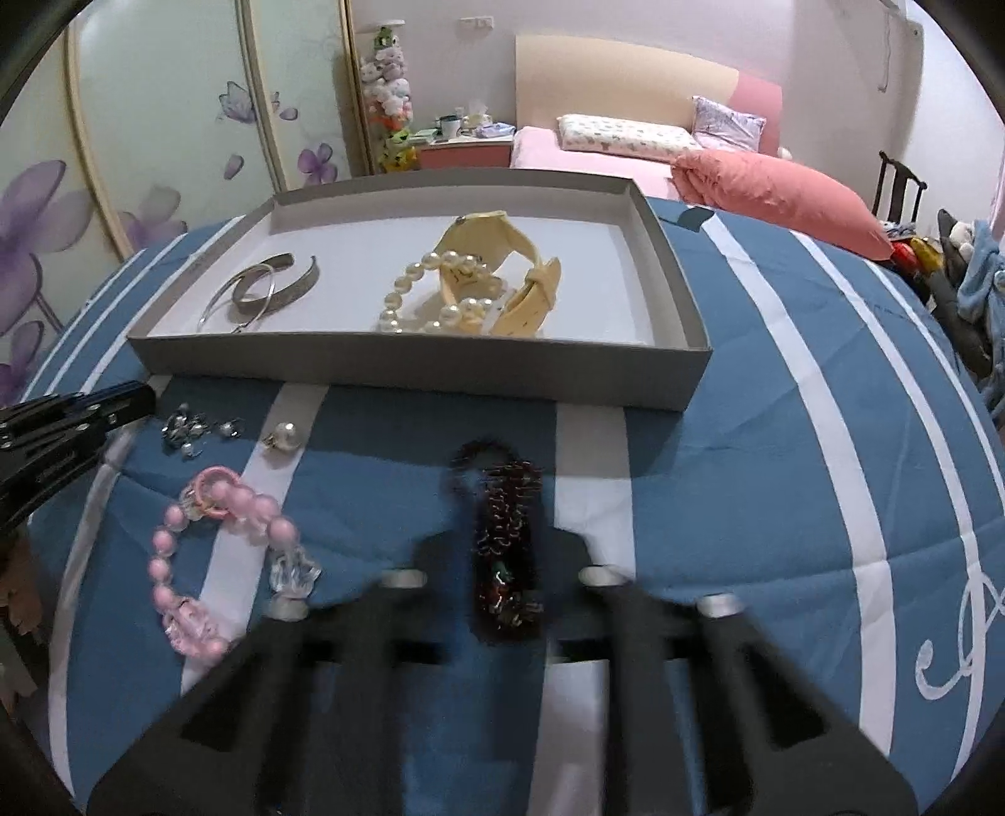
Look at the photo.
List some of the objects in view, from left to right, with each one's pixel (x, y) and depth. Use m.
1. silver rhinestone earring: [232, 428], 0.151 m
2. silver bangle: [285, 297], 0.207 m
3. pink nightstand: [461, 151], 1.532 m
4. white pearl bracelet: [472, 312], 0.156 m
5. yellow wristwatch: [490, 236], 0.191 m
6. dark beaded bracelet: [507, 607], 0.100 m
7. gray shallow box: [625, 327], 0.184 m
8. white patterned pillow: [635, 139], 1.278 m
9. white patterned pillow: [717, 126], 1.325 m

